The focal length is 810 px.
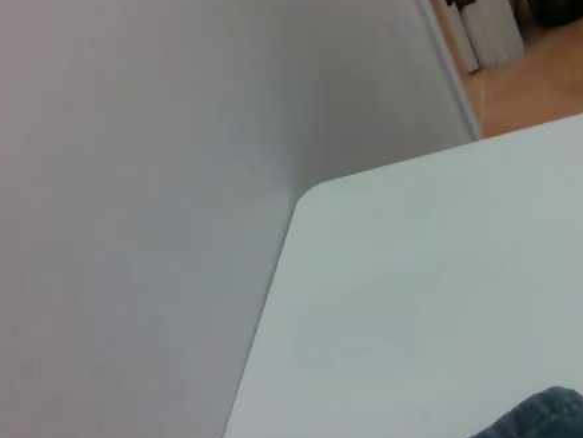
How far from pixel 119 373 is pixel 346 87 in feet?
1.738

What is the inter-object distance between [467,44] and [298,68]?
1.339 meters

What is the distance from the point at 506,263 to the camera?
555mm

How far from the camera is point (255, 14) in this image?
740 mm

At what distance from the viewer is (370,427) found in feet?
1.646

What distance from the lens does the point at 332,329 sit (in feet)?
1.917

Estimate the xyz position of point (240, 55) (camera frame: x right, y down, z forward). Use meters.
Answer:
(-0.043, -0.139, 0.696)

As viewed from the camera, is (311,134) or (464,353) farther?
(311,134)

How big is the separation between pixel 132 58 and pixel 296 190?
0.780 ft

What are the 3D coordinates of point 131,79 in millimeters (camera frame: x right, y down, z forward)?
(-106, -93, 545)

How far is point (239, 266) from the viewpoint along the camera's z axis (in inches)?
24.50

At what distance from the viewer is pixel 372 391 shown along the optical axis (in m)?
0.522

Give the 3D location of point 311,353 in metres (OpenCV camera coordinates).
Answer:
(0.014, 0.095, 0.575)

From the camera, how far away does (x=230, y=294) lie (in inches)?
23.70

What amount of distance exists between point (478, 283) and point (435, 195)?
113 mm

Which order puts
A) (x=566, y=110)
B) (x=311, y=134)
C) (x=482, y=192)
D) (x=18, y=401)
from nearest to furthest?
(x=18, y=401)
(x=482, y=192)
(x=311, y=134)
(x=566, y=110)

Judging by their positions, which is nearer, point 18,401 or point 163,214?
point 18,401

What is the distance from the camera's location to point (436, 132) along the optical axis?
4.039 ft

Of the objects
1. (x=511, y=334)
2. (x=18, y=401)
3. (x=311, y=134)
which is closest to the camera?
(x=18, y=401)

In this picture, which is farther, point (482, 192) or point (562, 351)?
point (482, 192)

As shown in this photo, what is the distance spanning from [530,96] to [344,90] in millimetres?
1035

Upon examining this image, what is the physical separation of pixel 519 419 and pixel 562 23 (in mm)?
1739

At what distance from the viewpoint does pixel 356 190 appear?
70.3cm
